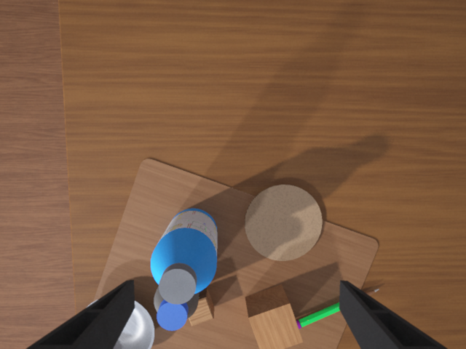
Input: How far are the gripper fingertips from the bottle at [186, 256]? No need to be exact. Tell me briefly.
Output: Looks like 0.14 m.
Input: Which direction, left or right, aligns the end effector with the coaster at [283, 222]? Tell me briefly.
Output: Hmm, right.
Input: Where along the depth axis is the cube at [203, 308], counting from the camera? No need to be exact. Answer in a sentence.
Output: Its depth is about 0.40 m.
